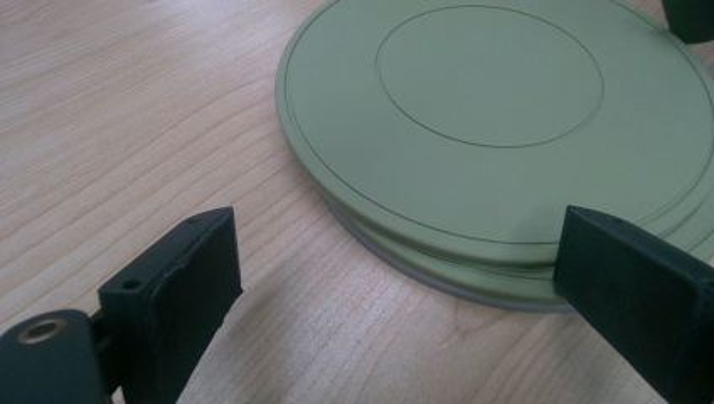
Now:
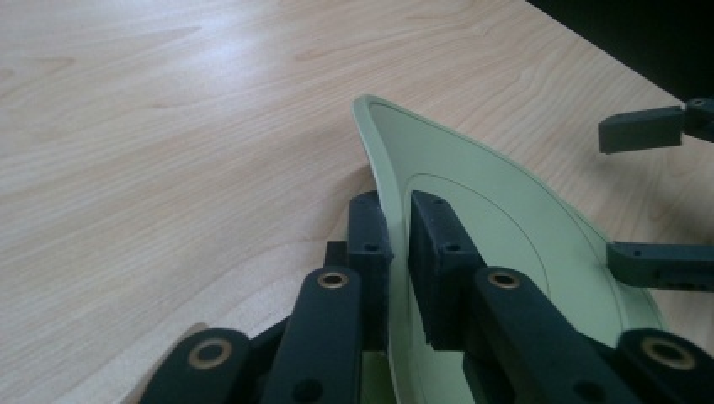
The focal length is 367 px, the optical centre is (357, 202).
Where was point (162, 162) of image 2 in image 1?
[154, 38]
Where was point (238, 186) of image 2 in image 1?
[220, 43]
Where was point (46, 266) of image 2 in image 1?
[61, 117]
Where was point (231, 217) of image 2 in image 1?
[214, 66]
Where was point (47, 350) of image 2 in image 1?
[62, 170]
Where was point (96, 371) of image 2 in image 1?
[98, 180]
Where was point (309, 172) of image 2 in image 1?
[288, 24]
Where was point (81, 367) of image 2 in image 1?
[86, 179]
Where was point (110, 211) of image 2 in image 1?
[111, 76]
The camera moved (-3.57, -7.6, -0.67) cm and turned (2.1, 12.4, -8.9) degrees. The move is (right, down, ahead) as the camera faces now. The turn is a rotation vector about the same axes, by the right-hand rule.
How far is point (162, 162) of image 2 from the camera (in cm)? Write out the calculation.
In image 1: (154, 38)
Lens distortion: small
Corrected for the turn = (154, 38) rotated by (-2.1, -12.4, 8.9) degrees = (73, -9)
Parallax in y = -9 - 162 = -171 px
Pixels from centre = -9 - 202 = -211 px
Depth = (focal length * move down - pixels from centre * move ahead) / parallax = (367 * (-7.6) - (-211) * (-0.67)) / (-171) = (-2789.2 - 141.37) / (-171) = -2930.57 / (-171) = 17.1 cm
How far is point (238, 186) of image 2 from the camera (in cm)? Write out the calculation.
In image 1: (220, 43)
Lens distortion: small
Corrected for the turn = (220, 43) rotated by (-2.1, -12.4, 8.9) degrees = (153, 16)
Parallax in y = 16 - 186 = -170 px
Pixels from centre = 16 - 202 = -186 px
Depth = (focal length * move down - pixels from centre * move ahead) / parallax = (367 * (-7.6) - (-186) * (-0.67)) / (-170) = (-2789.2 - 124.62) / (-170) = -2913.82 / (-170) = 17.1 cm
